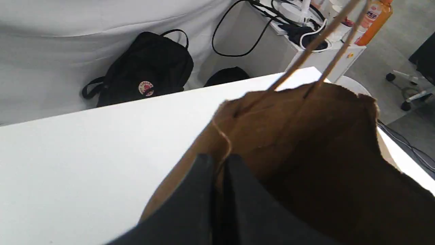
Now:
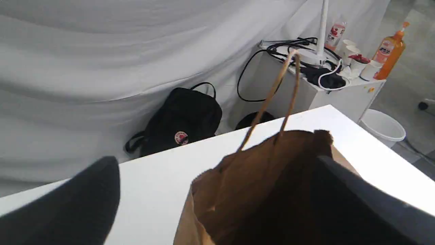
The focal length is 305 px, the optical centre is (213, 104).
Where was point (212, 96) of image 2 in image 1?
[185, 45]
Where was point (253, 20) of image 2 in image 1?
out of view
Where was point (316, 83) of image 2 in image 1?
[297, 42]
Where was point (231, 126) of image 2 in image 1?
[202, 81]
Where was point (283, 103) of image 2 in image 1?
[260, 62]
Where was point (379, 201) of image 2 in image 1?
on the gripper
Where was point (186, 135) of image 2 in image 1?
[151, 86]
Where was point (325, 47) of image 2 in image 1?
[311, 5]
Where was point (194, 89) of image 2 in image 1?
[165, 35]
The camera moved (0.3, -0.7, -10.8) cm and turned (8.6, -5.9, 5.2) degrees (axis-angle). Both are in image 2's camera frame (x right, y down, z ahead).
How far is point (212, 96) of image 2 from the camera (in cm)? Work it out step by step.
Same point in image 1: (185, 45)
Lens distortion: small
Corrected for the turn = (185, 45) rotated by (-8.6, 5.9, -5.2) degrees = (214, 93)
Shift in y = 93 - 96 = -3 px, too small to triangulate
Depth ≈ 158.0 cm
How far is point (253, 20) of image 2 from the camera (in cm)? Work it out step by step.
Same point in image 1: out of view, so can't triangulate
Depth ≈ 135.6 cm
